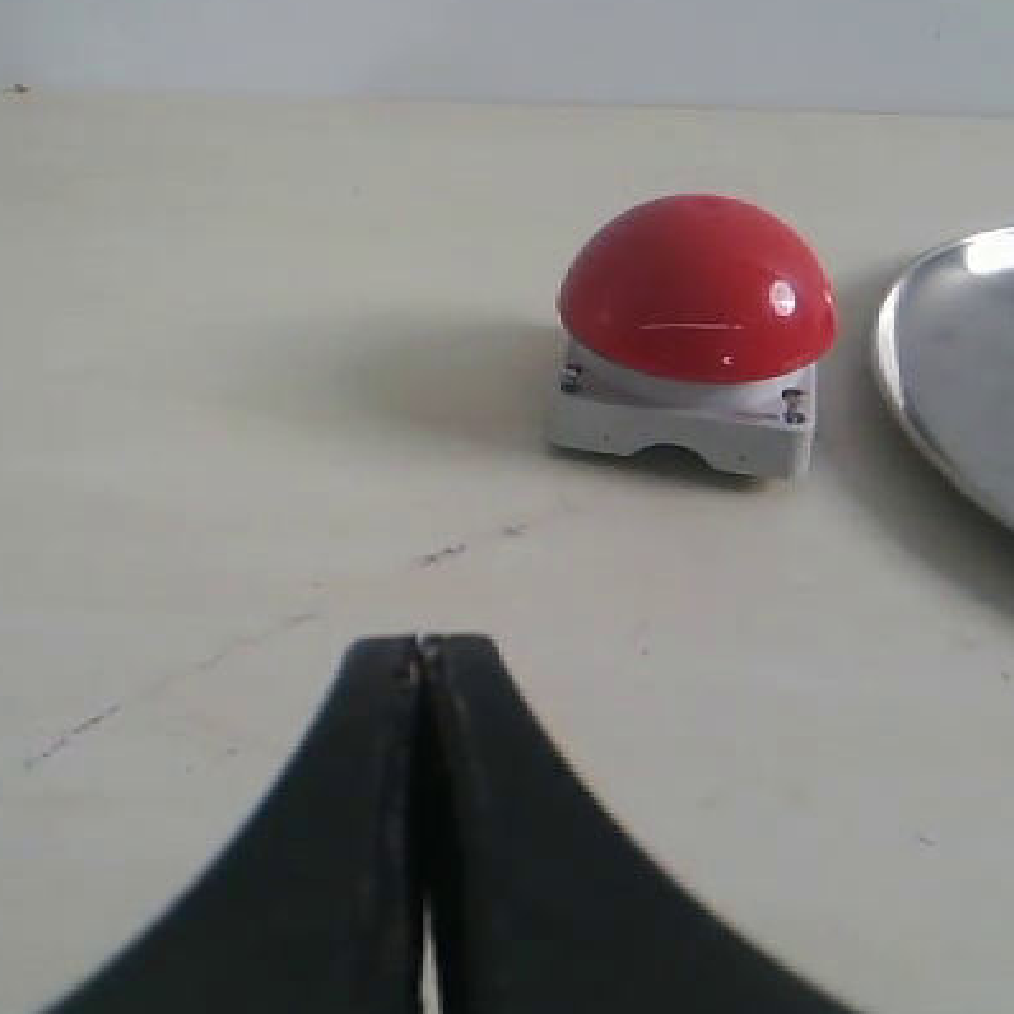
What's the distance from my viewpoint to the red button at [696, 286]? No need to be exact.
35 cm
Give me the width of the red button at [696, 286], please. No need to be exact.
8 cm
